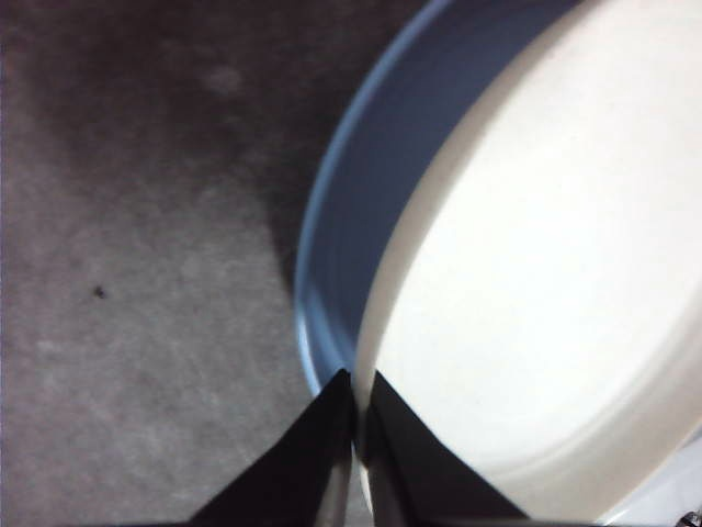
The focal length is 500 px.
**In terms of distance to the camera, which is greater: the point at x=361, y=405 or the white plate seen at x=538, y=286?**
the white plate seen at x=538, y=286

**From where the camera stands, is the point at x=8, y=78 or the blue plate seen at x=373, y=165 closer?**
the point at x=8, y=78

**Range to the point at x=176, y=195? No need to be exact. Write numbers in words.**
fourteen centimetres

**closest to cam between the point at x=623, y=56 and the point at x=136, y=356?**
the point at x=623, y=56

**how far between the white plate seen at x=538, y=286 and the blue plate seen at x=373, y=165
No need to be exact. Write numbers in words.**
seven centimetres

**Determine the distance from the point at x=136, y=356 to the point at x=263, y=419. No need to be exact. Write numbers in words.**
five centimetres

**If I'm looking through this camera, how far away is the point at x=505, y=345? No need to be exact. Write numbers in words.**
seventeen centimetres

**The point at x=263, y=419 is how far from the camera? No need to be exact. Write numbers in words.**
nineteen centimetres

